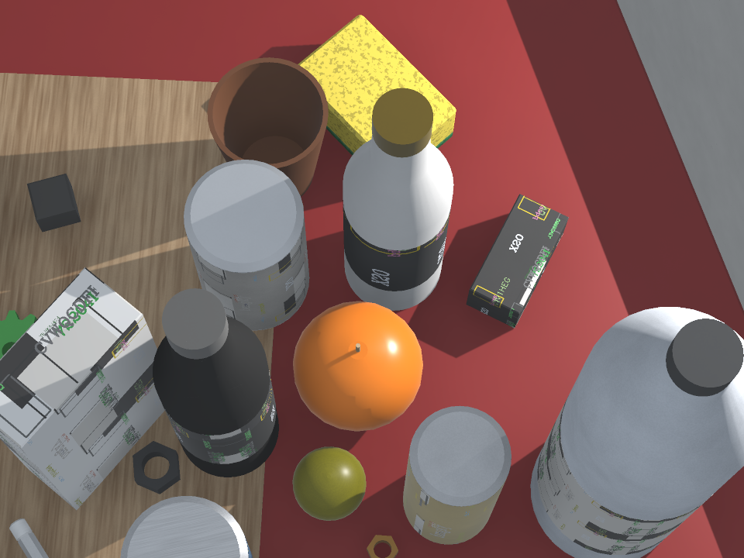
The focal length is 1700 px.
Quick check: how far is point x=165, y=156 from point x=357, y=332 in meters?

0.193

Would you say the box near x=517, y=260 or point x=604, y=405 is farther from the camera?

box near x=517, y=260

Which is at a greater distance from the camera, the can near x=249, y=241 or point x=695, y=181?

point x=695, y=181

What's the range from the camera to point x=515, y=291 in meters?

1.012

